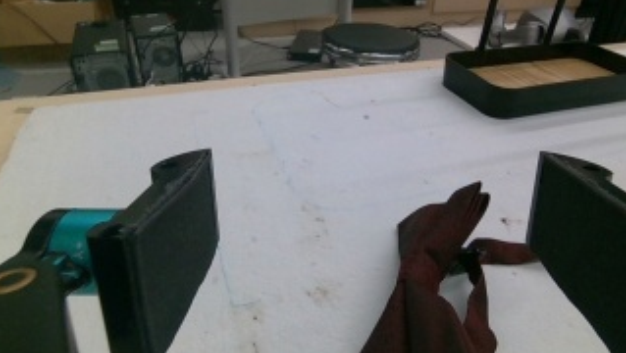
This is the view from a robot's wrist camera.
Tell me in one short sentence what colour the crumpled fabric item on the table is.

The fabric item is dark red.

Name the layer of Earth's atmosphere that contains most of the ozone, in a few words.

The stratosphere

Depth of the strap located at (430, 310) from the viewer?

It's about 17.4 cm away.

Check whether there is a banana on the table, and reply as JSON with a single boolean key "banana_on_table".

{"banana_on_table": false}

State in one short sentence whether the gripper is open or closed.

The gripper is open.

